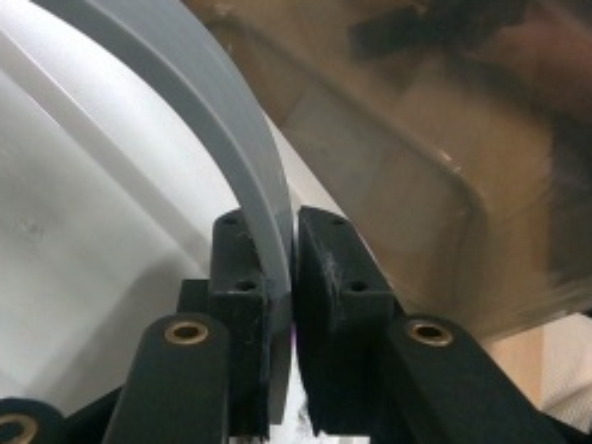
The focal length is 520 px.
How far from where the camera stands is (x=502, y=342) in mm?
252

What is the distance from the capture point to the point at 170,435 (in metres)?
0.06

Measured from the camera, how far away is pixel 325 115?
269 mm

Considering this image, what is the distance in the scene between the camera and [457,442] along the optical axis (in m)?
0.06

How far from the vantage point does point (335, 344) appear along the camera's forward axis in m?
0.08

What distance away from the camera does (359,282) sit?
85 mm

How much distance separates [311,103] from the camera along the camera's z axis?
26.9 centimetres

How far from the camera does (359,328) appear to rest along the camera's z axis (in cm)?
8.2
